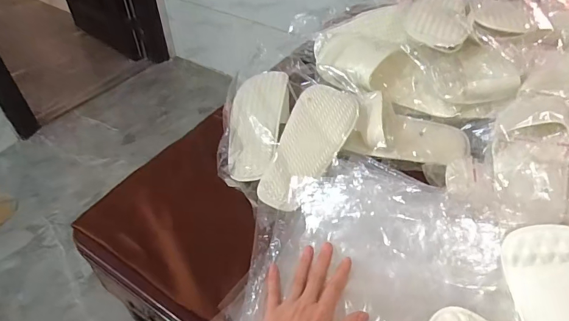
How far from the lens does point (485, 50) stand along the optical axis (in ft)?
2.051

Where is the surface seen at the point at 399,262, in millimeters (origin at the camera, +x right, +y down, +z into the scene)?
(142, 126, 484)

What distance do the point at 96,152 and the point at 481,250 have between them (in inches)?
71.91

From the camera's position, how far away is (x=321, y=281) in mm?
470

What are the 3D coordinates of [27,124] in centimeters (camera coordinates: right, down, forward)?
(-120.7, -16.7, 183.1)

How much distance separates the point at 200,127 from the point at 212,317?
36.2 centimetres

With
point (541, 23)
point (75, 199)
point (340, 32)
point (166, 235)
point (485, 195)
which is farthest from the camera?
point (75, 199)

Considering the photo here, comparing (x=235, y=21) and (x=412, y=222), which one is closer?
(x=412, y=222)

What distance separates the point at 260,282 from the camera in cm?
47.4

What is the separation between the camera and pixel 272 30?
80.11 inches

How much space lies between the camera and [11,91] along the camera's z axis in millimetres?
1775

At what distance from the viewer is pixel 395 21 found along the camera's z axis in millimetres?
754

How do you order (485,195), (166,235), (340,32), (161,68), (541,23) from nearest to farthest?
(485,195)
(166,235)
(541,23)
(340,32)
(161,68)

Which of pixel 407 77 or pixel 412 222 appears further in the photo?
pixel 407 77

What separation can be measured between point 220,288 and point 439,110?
1.521 feet

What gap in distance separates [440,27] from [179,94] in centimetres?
161.0

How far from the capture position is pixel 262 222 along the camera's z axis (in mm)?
530

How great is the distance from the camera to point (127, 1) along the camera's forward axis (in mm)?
2176

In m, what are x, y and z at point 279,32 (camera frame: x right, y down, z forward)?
(-0.024, -0.669, 2.037)

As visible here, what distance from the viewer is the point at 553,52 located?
598 millimetres

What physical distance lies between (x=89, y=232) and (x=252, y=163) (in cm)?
24.8

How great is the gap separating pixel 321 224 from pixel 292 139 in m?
0.155

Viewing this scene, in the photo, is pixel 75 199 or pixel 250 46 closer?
pixel 75 199
